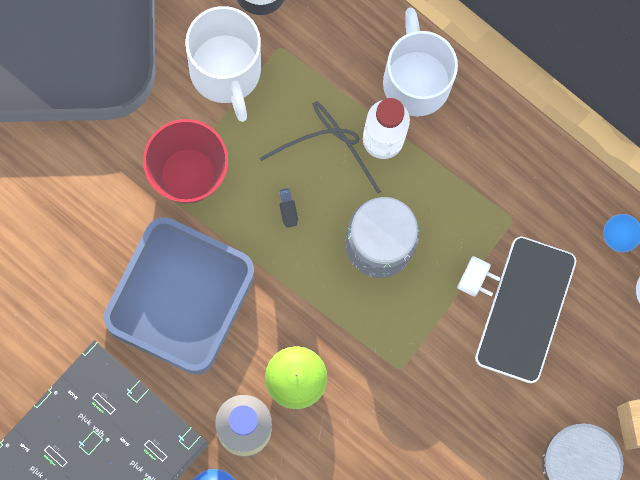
Input: Check: the ball at pixel x=622, y=233 nearer than 0.84 m to camera? Yes or no?
Output: no
Input: Give me the range from the camera to the spot at pixel x=72, y=139. Measure in m.
Output: Roughly 2.15 m from the viewpoint.
Input: how far away is the spot at pixel x=558, y=383 from the camera in this shot
Measure in m.
Output: Somewhere near 2.12 m.
Input: How far into the scene is the spot at pixel x=291, y=369, counting from the camera (m)?
Output: Estimated at 2.05 m.
Input: Tell me the distance from the camera to the tray at pixel x=179, y=295. Measure in m.
Output: Close to 2.12 m.
Input: Range to the spot at pixel x=71, y=458 (m)?
Output: Its depth is about 2.03 m.
Input: I need to know which of the spot at pixel x=173, y=458 and the spot at pixel x=629, y=6 is farther from the camera.
Output: I'd go with the spot at pixel x=629, y=6.
